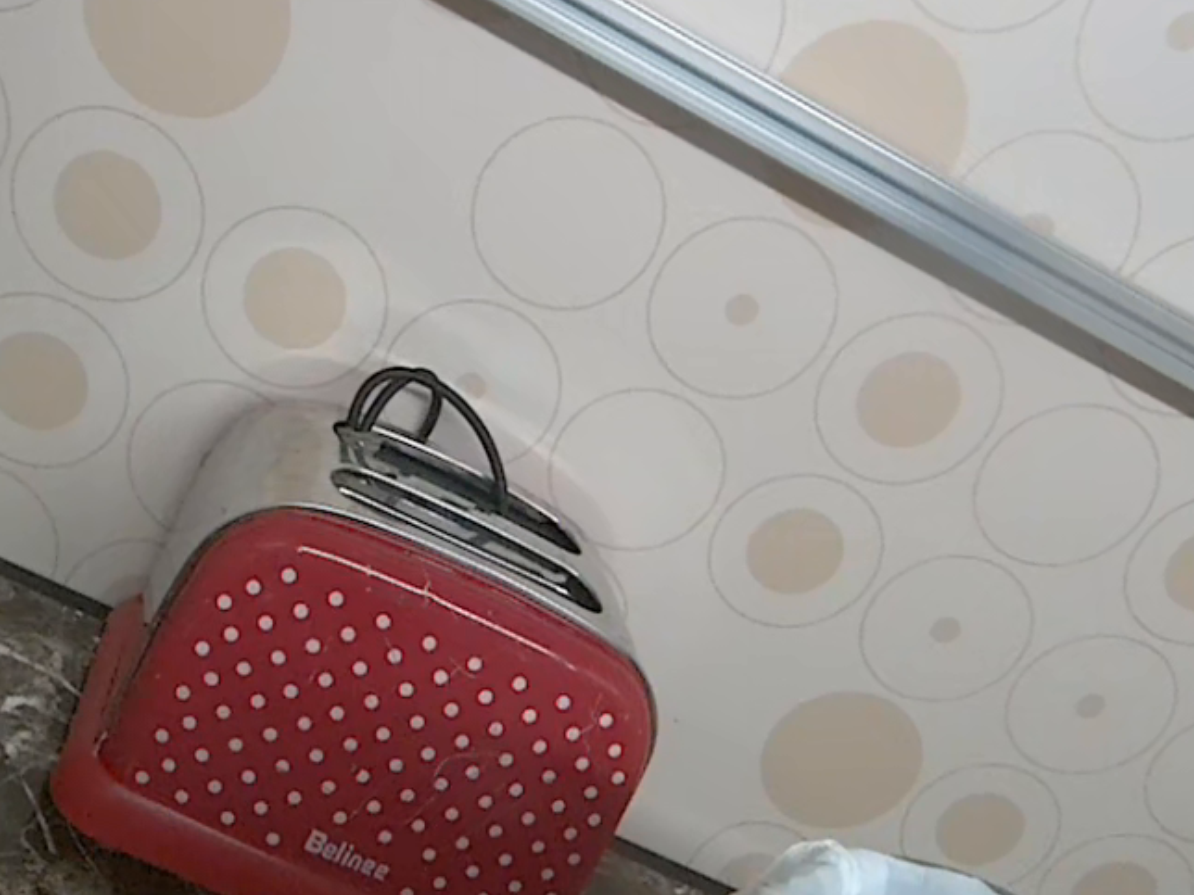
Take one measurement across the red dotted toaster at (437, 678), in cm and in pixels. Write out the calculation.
Actual span ≈ 25.2 cm
Endpoints: (154, 566), (647, 762)
Span in pixels = √((647 − 154)² + (762 − 566)²) = 531 px
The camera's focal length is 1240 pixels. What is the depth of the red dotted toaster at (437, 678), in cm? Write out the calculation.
Distance from the camera = focal length × actual span / span in pixels = 1240 × 25.2 / 531 = 58.8 cm
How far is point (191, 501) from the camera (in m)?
0.676
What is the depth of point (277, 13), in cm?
63.4
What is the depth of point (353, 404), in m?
0.671
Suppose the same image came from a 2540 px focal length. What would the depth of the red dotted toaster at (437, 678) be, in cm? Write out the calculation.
Distance from the camera = focal length × actual span / span in pixels = 2540 × 25.2 / 531 = 120.5 cm
